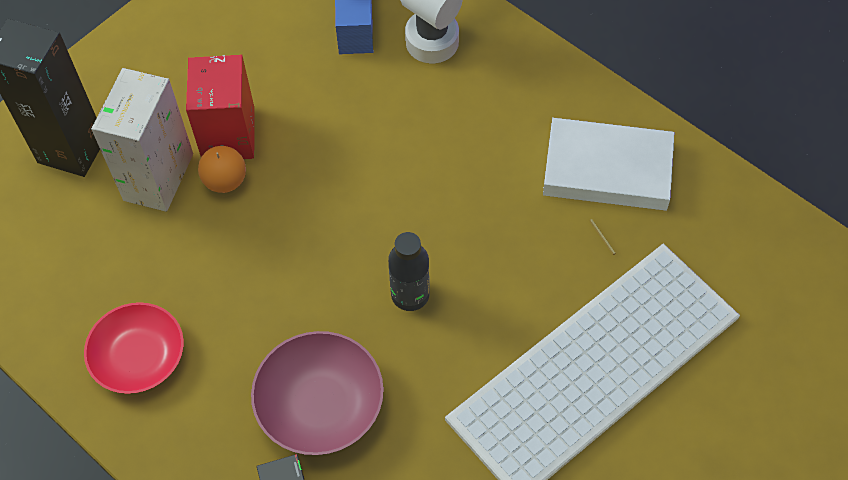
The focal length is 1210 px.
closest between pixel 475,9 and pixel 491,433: pixel 491,433
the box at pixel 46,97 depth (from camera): 144cm
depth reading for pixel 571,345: 145cm
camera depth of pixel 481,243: 154cm
